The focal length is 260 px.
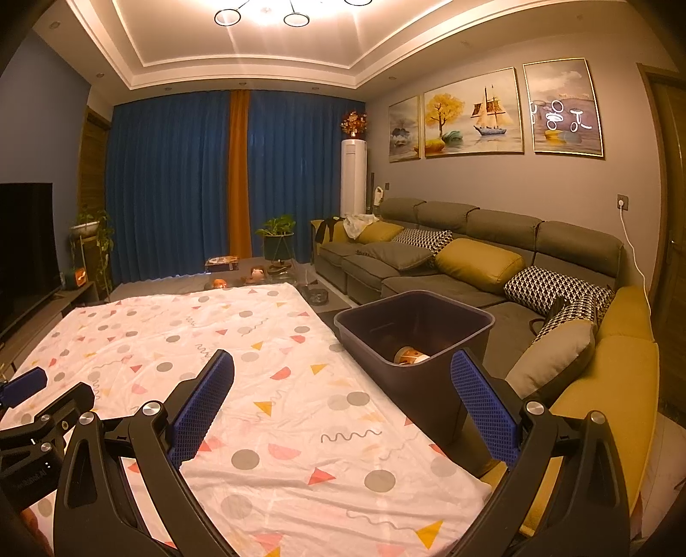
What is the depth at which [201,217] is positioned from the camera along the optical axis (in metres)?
2.868

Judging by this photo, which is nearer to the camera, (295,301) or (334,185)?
(295,301)

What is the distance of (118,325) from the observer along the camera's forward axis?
0.466 m

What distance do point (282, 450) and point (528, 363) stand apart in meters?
0.573

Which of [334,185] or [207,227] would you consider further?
[334,185]

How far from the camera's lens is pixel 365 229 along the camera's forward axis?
2734 millimetres

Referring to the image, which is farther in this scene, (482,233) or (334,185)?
(334,185)

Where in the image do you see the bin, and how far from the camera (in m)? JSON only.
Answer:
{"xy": [412, 329], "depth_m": 0.578}

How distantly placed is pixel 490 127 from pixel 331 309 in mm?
1960

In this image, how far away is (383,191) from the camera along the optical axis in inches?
130.23

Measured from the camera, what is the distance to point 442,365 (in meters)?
0.338

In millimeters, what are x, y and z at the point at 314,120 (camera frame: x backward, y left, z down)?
(-3100, 370, -2162)

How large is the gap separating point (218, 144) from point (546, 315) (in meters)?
3.571

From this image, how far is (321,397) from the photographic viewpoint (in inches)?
13.36

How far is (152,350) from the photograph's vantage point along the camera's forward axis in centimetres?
40.2

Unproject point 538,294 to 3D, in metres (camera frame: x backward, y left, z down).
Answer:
(-1.117, -1.038, 0.073)

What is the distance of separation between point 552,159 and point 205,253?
11.998ft

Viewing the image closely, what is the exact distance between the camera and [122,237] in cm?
243.4
